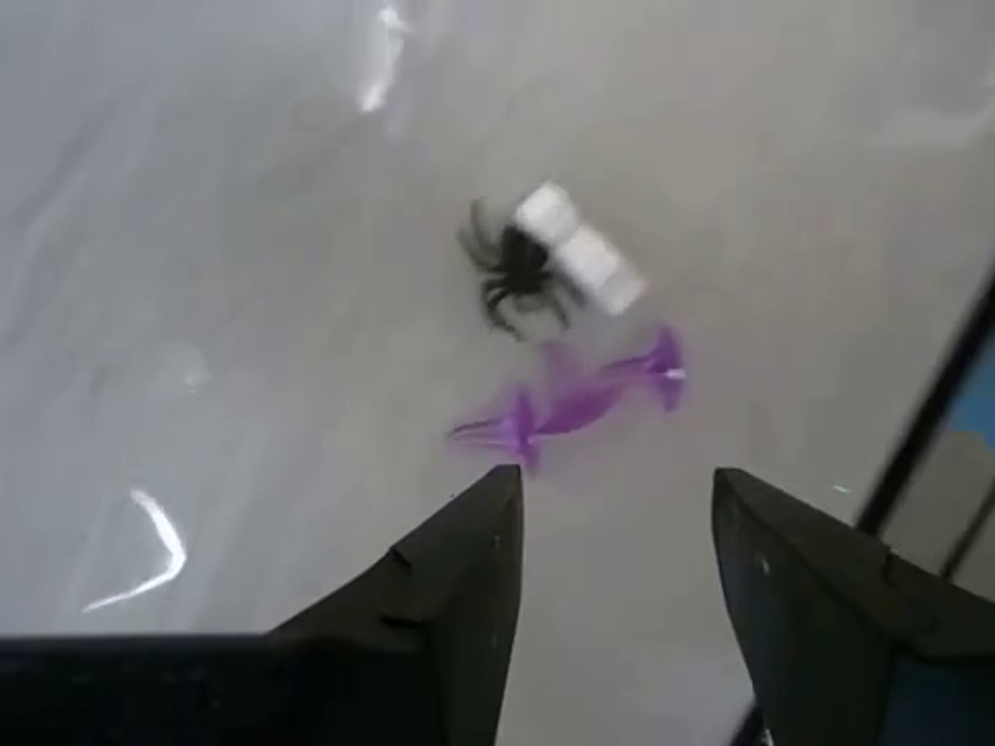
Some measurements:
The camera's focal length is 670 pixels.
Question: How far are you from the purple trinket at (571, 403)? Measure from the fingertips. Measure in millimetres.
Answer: 72 millimetres.

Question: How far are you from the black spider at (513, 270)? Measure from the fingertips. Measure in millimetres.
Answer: 70 millimetres.

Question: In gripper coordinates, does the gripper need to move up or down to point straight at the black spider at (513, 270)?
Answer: Up.

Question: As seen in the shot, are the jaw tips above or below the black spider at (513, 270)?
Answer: Below.

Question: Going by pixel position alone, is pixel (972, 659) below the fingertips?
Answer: Yes.

